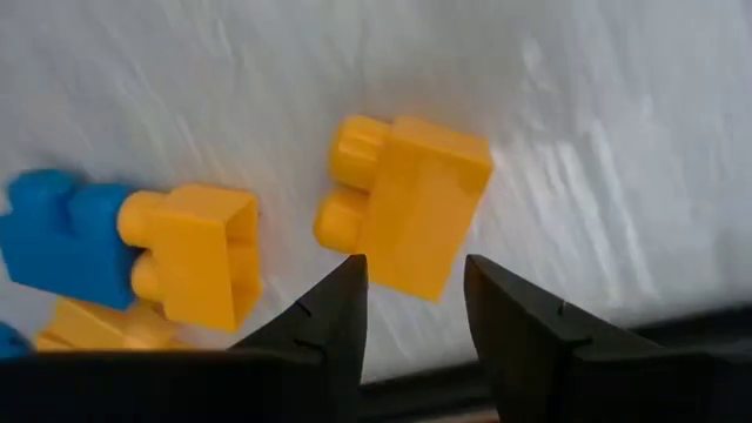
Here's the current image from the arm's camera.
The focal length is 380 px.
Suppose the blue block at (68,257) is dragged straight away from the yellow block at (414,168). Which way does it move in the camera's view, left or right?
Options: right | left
left
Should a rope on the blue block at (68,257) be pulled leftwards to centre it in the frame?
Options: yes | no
no
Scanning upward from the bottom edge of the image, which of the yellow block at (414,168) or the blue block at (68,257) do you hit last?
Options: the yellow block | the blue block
the yellow block
